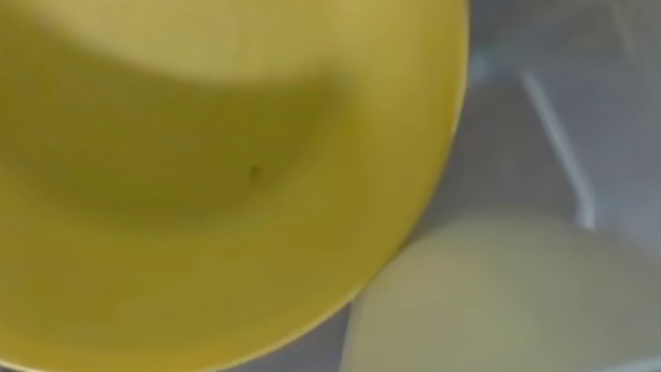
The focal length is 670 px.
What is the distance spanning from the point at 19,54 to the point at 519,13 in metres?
0.13

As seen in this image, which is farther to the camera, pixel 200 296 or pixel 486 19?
pixel 486 19

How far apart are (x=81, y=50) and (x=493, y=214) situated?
0.12m

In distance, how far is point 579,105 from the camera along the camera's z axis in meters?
0.19

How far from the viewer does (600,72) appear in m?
0.19

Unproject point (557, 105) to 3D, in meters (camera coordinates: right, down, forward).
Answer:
(0.063, -0.022, 0.189)

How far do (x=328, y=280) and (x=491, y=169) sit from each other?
6.9 centimetres

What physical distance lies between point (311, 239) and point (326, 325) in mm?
57

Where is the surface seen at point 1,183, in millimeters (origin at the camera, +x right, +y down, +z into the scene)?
(-76, 0, 154)

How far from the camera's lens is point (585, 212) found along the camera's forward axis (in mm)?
199

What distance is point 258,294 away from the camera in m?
0.15

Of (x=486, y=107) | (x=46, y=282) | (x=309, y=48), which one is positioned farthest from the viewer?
(x=486, y=107)

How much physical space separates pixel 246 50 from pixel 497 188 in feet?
0.27

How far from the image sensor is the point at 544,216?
0.636ft

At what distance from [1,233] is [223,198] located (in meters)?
0.05

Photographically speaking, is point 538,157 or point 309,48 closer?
point 309,48

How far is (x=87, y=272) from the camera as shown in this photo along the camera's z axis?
0.499ft

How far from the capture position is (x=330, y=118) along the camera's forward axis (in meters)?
0.17

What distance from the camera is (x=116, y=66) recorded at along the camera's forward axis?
16.9 cm

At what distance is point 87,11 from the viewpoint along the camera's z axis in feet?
0.54

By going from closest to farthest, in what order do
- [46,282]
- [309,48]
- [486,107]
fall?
[46,282] → [309,48] → [486,107]

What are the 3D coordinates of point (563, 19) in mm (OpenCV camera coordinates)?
(62, -44, 181)
